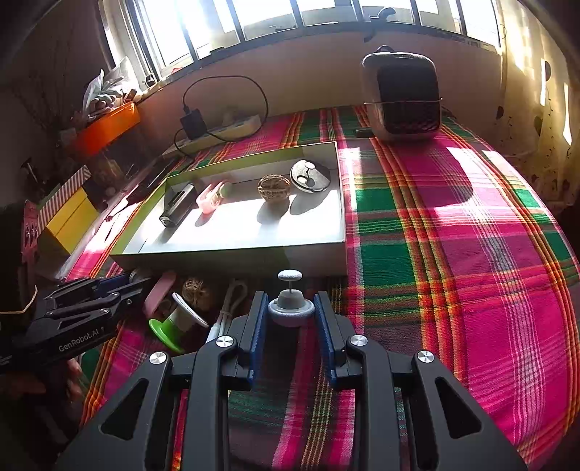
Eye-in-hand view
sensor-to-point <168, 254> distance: 16.3 centimeters
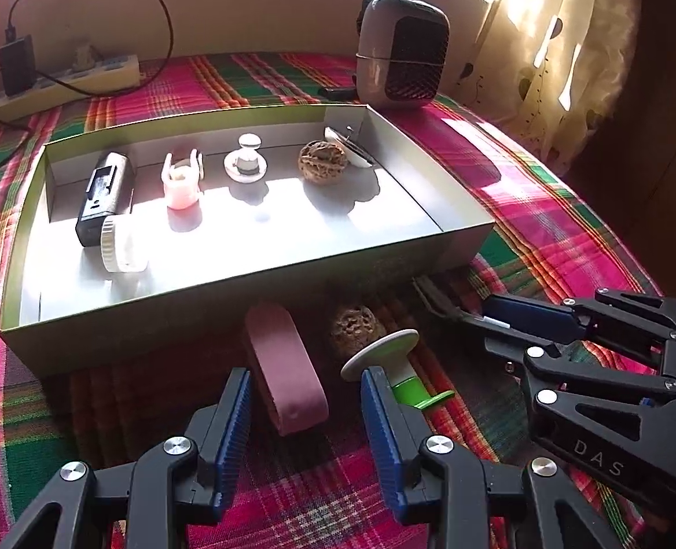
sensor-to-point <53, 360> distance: 10.3 centimeters
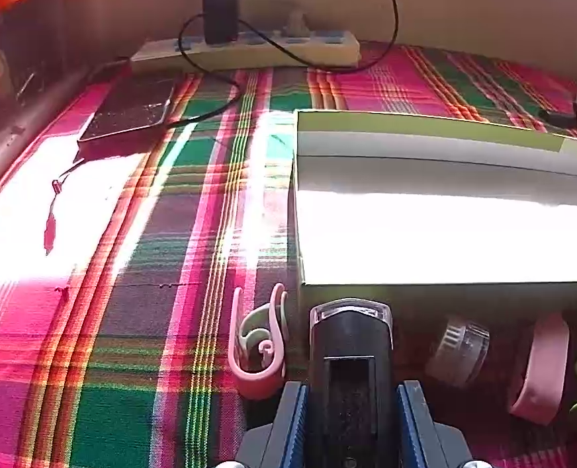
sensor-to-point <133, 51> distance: 51.8 centimeters
